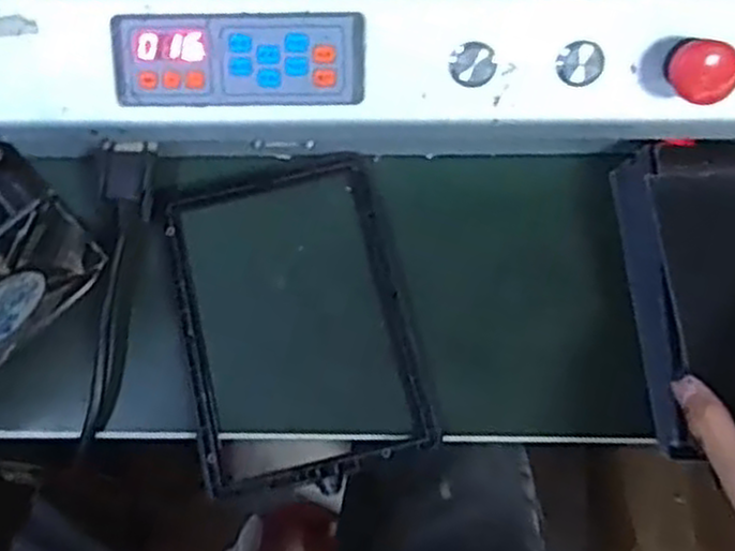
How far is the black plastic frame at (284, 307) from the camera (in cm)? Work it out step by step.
Edge pixels: (253, 170), (330, 480)
Actual span ≈ 16.9 cm
Span in the image = sqrt((330 - 253)^2 + (480 - 170)^2) = 319 px
Focal length ≈ 820 px
Distance = focal length * actual span / span in the image = 820 * 16.9 / 319 = 43.4 cm
